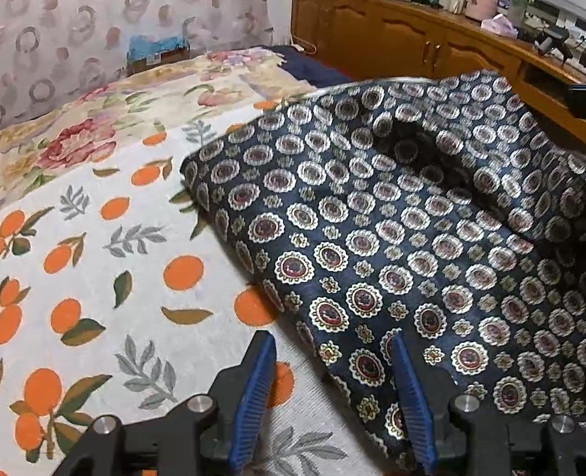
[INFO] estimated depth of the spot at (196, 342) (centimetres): 14
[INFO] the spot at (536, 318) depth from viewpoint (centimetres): 13
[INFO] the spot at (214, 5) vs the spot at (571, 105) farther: spot at (214, 5)
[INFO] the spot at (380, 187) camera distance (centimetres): 18
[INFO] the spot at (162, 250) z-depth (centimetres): 17
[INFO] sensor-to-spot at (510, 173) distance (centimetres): 18
